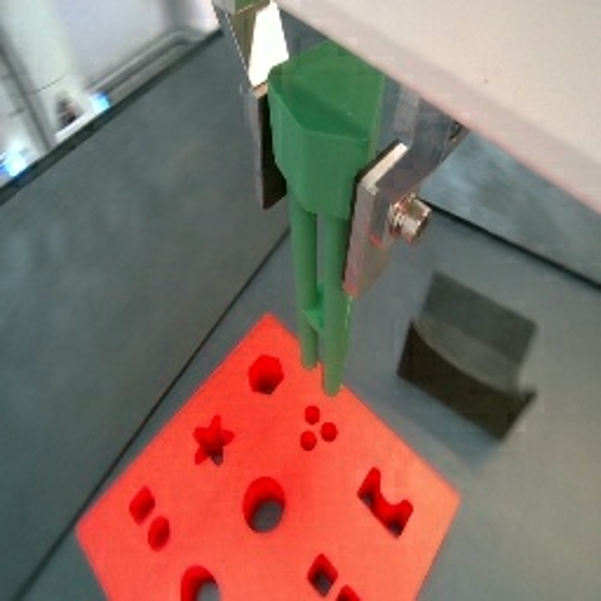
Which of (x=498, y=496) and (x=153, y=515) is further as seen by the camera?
(x=498, y=496)

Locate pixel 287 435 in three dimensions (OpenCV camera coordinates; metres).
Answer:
(-0.005, 0.092, 0.339)

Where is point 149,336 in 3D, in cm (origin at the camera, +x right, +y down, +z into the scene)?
(-16.0, 2.8, 40.7)

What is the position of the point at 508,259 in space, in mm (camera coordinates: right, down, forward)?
(295, -45, 501)

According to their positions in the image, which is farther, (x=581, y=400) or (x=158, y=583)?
(x=581, y=400)

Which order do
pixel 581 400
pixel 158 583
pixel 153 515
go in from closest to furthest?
pixel 158 583
pixel 153 515
pixel 581 400

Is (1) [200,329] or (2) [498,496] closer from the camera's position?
(2) [498,496]

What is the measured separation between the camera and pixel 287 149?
0.413ft

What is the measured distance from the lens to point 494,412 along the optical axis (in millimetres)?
363

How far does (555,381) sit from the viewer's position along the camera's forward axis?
0.411 metres

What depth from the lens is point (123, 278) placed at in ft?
1.293

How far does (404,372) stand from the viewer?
41.1 cm

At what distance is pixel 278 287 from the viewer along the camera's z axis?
49.1cm

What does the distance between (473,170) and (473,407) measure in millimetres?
276

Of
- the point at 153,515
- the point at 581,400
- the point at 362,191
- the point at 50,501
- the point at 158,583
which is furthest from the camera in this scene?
the point at 581,400

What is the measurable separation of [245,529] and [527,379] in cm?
33.3

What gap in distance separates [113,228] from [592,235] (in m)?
0.582

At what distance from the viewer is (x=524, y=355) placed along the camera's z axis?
1.349 ft

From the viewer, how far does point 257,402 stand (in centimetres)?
35.6

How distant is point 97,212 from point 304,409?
0.263 meters

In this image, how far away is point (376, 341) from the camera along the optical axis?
0.445 metres

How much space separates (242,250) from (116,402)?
205 mm

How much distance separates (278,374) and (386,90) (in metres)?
0.388
